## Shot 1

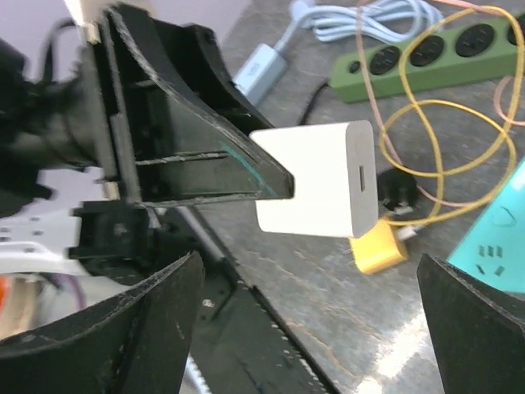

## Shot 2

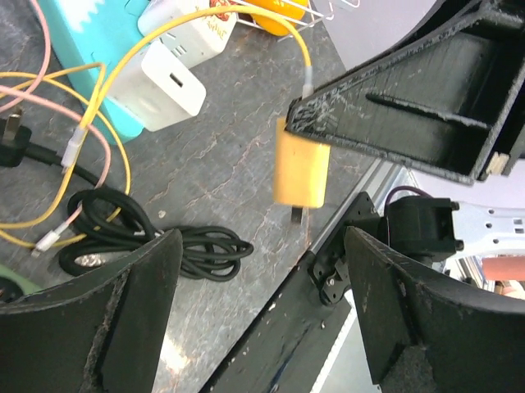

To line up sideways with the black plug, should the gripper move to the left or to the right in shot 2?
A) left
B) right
A
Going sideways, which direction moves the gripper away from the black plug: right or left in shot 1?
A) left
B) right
A
